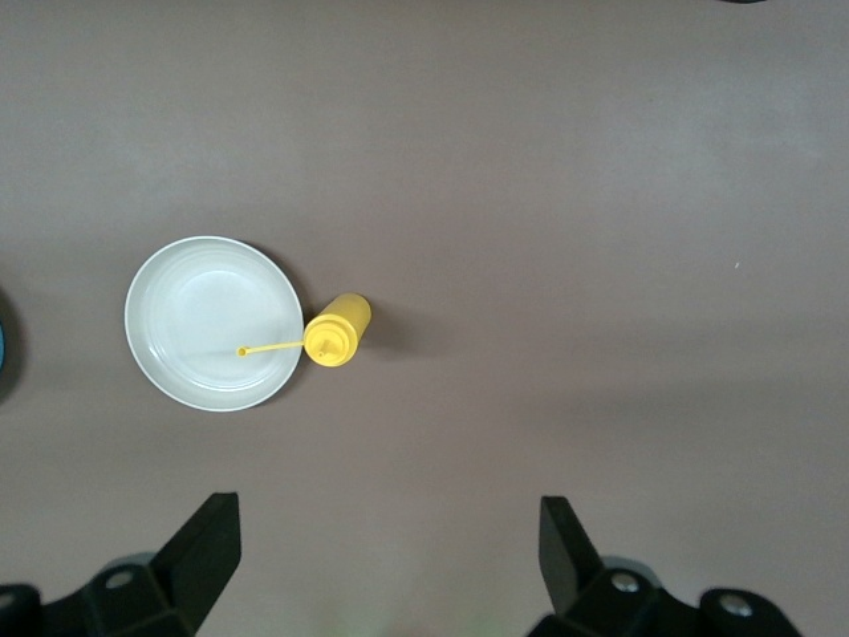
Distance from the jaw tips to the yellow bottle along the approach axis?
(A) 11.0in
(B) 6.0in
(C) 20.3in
(A) 11.0in
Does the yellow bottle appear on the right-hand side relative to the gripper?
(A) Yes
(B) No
(B) No
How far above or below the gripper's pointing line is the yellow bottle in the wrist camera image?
Up by 0.7in.
